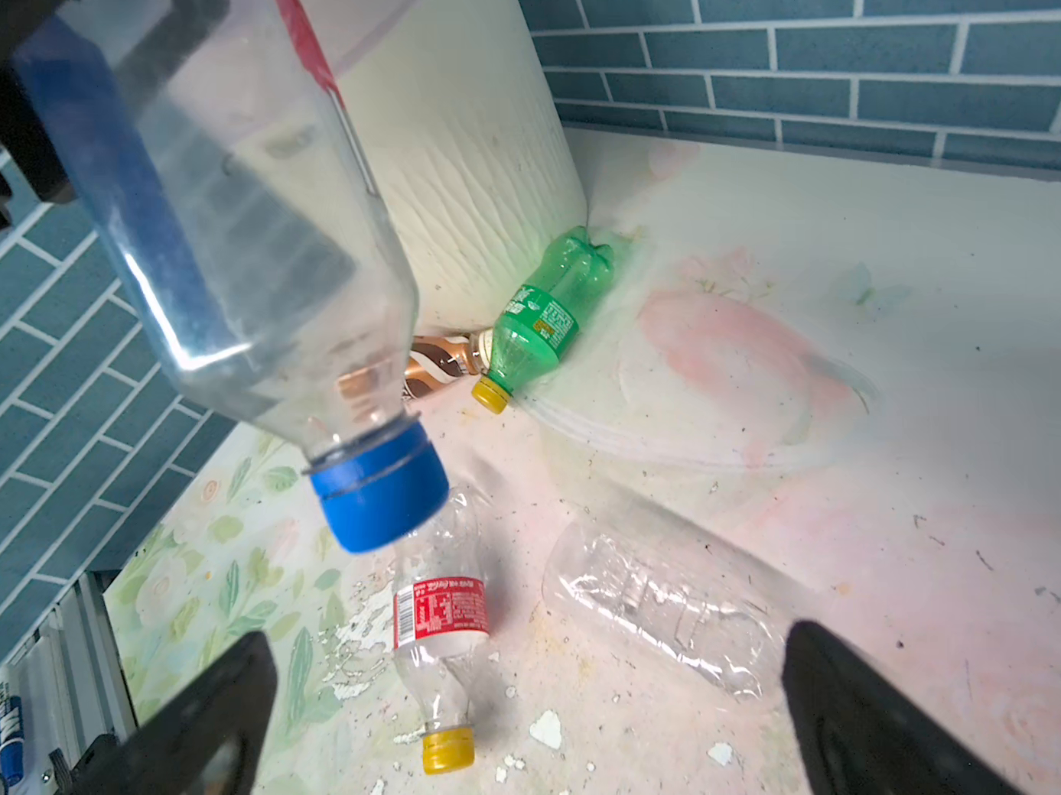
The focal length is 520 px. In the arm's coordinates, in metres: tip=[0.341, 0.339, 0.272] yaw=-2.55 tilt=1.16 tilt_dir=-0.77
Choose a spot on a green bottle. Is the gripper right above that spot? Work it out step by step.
Green bottle: pixel (538, 325)
Going straight down, the gripper lands at: (720, 735)
Error right in the image ~ -0.072 m
Error up in the image ~ 0.250 m
Image right, in the arm's axes = (cos(yaw), sin(yaw)) = (cos(-2.55), sin(-2.55)) = (-0.830, -0.558)
Image up, in the arm's axes = (-sin(yaw), cos(yaw)) = (0.558, -0.830)
Move = error right * image right + error up * image up = -0.072 * (-0.830, -0.558) + 0.250 * (0.558, -0.830) = (0.199, -0.167) m
New position = tip + move = (0.341, 0.339) + (0.199, -0.167) = (0.540, 0.172) m
Length of the move = sqrt(0.199**2 + (-0.167)**2) = 0.260 m
Lined up (within 0.02 m)? 0.260 >= 0.02, so no
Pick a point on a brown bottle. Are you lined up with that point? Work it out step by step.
Brown bottle: pixel (446, 360)
Going straight down, the gripper lands at: (720, 735)
Error right in the image ~ -0.170 m
Error up in the image ~ 0.262 m
Image right, in the arm's axes = (cos(yaw), sin(yaw)) = (cos(-2.55), sin(-2.55)) = (-0.830, -0.558)
Image up, in the arm's axes = (-sin(yaw), cos(yaw)) = (0.558, -0.830)
Move = error right * image right + error up * image up = -0.170 * (-0.830, -0.558) + 0.262 * (0.558, -0.830) = (0.287, -0.123) m
New position = tip + move = (0.341, 0.339) + (0.287, -0.123) = (0.628, 0.216) m
Length of the move = sqrt(0.287**2 + (-0.123)**2) = 0.312 m
Lined up (within 0.02 m)? 0.312 >= 0.02, so no
